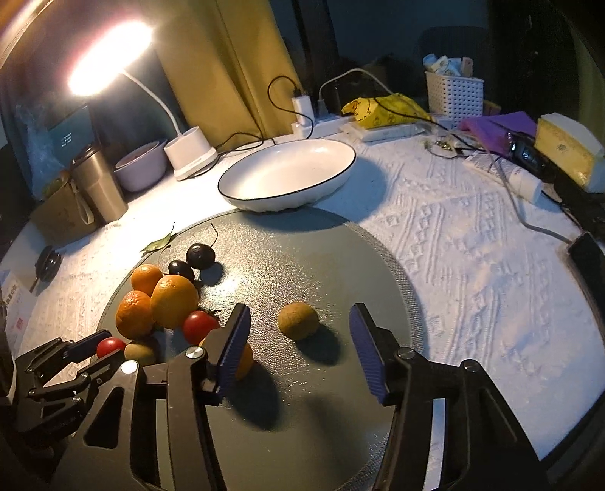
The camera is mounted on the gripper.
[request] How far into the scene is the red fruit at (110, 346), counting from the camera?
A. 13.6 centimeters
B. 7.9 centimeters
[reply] A
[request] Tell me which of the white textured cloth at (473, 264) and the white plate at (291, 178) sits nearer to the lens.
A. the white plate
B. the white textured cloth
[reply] B
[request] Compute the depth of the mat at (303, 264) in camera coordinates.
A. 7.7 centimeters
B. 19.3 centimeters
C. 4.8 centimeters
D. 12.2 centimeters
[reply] B
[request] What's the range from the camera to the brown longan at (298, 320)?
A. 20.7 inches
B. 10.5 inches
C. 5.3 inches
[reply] C
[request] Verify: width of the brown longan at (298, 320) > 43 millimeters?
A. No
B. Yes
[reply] A
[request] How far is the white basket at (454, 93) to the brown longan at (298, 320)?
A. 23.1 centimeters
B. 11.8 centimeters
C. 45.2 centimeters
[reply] C
